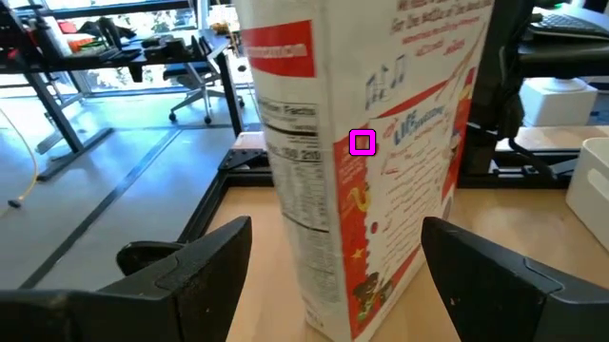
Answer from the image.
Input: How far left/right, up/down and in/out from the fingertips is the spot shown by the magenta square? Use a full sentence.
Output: The displacement from the fingertips to the spot shown by the magenta square in the end-effector frame is 18 millimeters to the right, 16 millimeters up and 58 millimeters forward.
